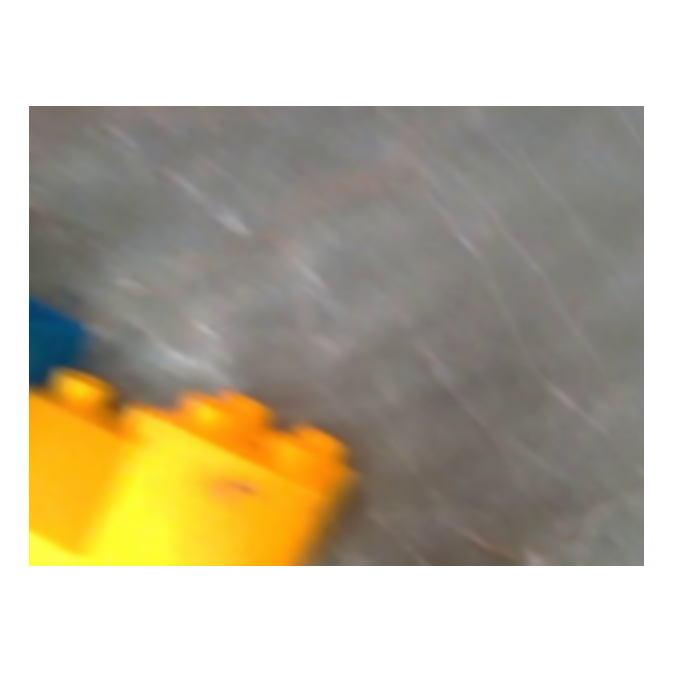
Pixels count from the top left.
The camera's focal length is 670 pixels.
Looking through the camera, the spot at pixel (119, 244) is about 146 millimeters away.
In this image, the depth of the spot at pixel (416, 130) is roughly 135 millimeters.
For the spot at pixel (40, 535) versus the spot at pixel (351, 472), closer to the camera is the spot at pixel (40, 535).
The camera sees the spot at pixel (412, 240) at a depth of 134 millimeters.
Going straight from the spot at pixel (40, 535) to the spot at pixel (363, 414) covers 61 millimeters.
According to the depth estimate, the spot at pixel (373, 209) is 136 millimeters from the camera.
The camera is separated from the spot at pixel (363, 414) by 134 millimeters.
